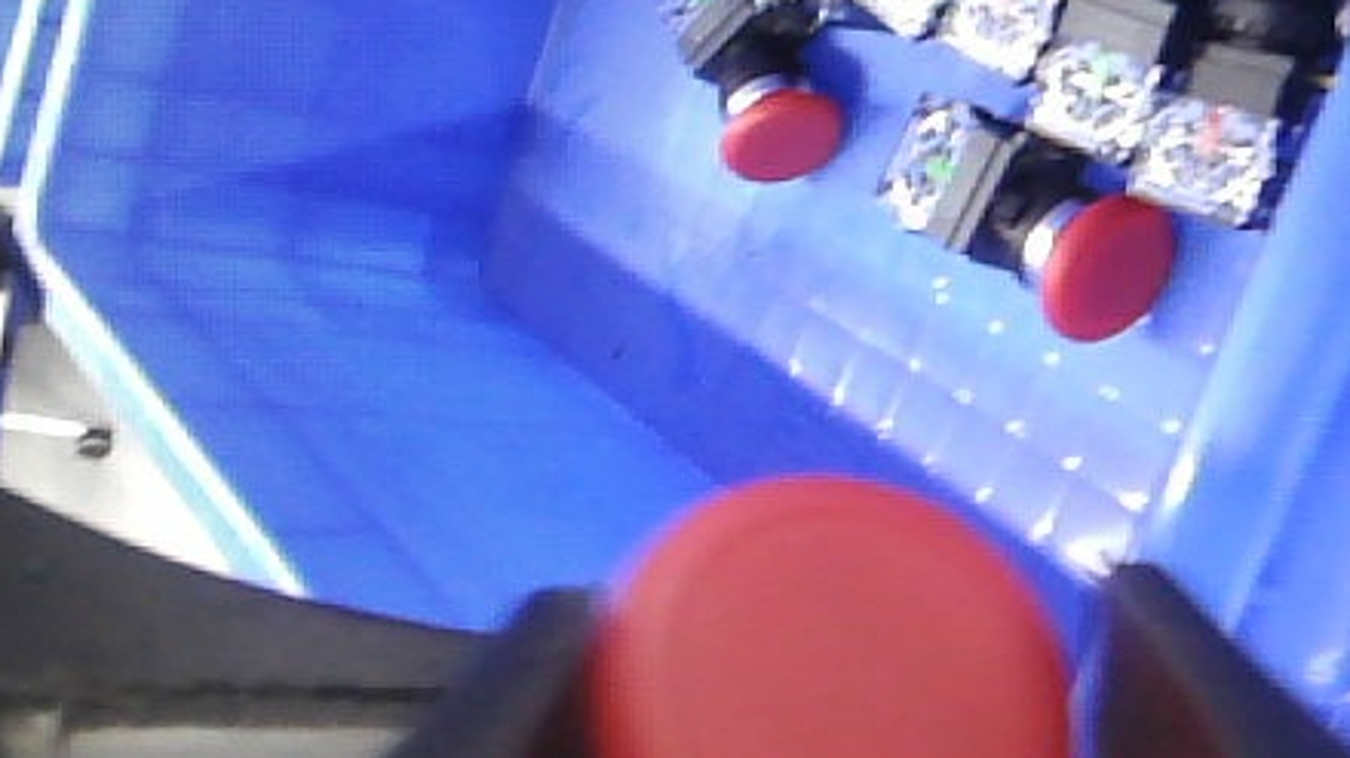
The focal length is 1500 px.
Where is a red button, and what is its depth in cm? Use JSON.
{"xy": [823, 676], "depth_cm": 9.9}
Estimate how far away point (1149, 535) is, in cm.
18.4
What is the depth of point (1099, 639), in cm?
10.6
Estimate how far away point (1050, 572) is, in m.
0.375
